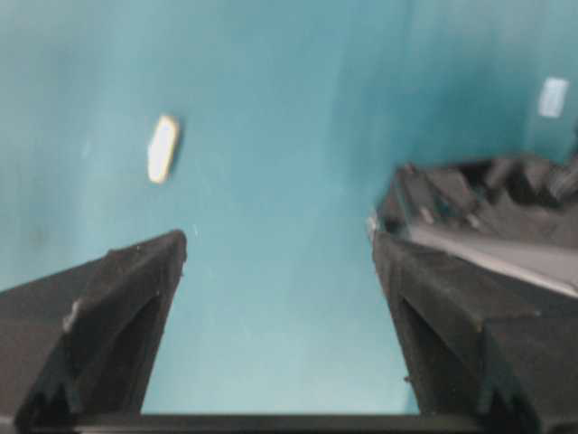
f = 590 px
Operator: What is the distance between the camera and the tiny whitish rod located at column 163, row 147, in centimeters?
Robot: 27.6 centimeters
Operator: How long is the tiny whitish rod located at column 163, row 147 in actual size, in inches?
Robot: 1.2 inches
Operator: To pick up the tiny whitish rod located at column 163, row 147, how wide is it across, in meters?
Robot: 0.012 meters
